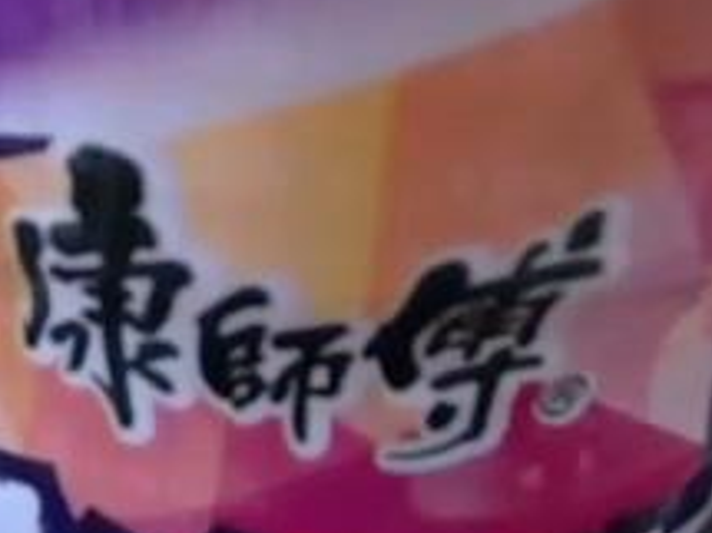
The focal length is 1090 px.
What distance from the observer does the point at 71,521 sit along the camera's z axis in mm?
65

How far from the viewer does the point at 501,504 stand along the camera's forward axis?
2.60 inches

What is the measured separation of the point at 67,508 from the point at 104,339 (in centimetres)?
1.3

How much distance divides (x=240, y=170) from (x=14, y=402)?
0.021 meters

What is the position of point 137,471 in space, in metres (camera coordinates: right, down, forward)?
(-0.013, 0.012, 0.062)

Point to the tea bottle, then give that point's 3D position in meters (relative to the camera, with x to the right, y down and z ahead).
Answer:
(342,193), at (-0.001, -0.003, 0.052)

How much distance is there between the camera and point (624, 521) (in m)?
0.071

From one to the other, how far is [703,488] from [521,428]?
0.060ft

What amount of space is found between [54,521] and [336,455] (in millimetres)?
18

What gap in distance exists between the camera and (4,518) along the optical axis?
0.219 feet

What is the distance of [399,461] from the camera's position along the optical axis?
2.45 inches

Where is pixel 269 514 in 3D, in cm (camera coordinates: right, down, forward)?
(-0.5, 1.4, 6.3)

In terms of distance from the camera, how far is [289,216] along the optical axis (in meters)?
0.053

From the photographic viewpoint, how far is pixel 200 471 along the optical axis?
6.1 cm

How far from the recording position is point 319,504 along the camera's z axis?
6.3cm
